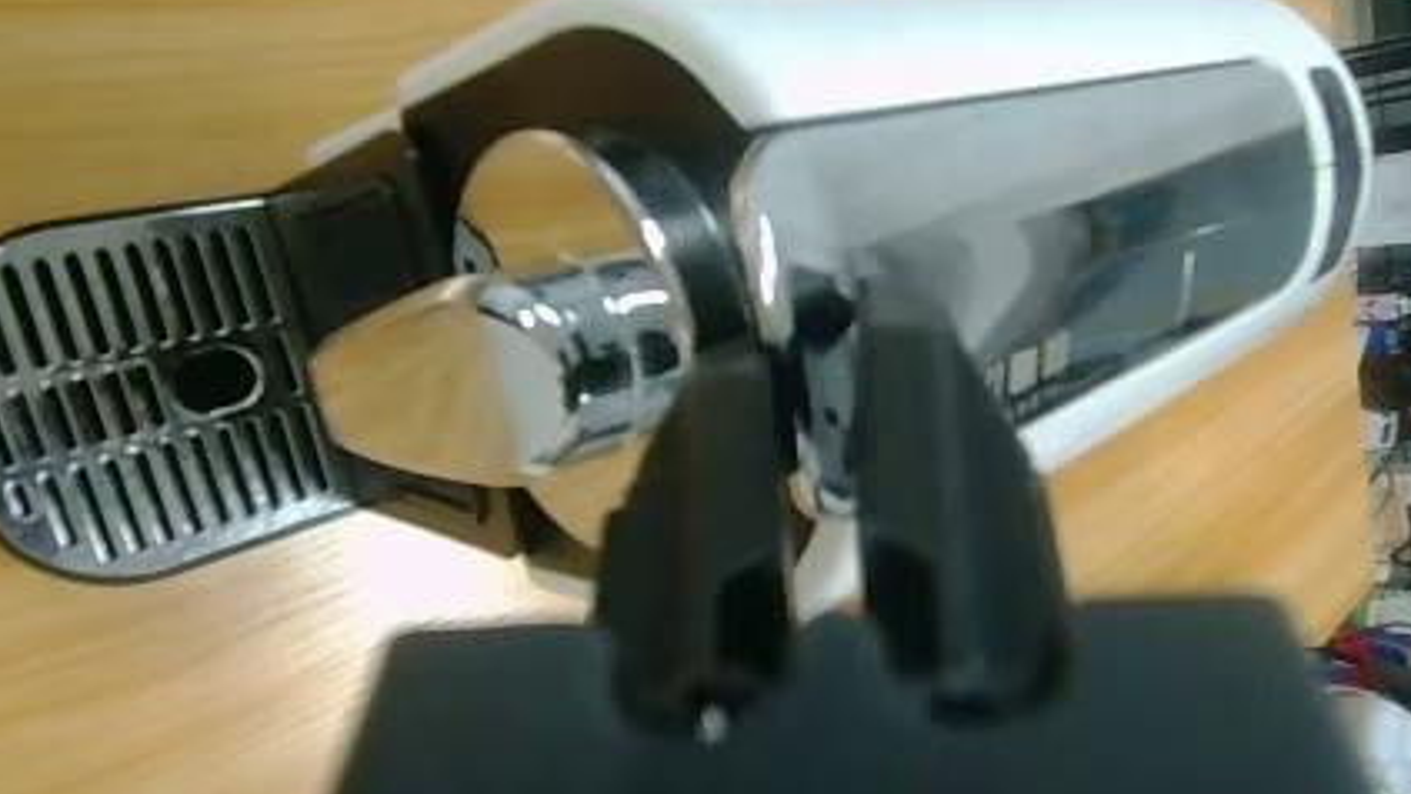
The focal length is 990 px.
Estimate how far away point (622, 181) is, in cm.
13.1
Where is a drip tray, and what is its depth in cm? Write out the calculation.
Location: (115, 358)
Opposite edges: (75, 222), (179, 567)
Size in the image = √((179 − 75)² + (567 − 222)²) = 360 px
Physical size ≈ 8.3 cm
Depth = focal length × physical size / size in the image = 990 × 8.3 / 360 = 22.8 cm
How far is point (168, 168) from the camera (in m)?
0.256
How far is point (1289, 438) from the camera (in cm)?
80.4
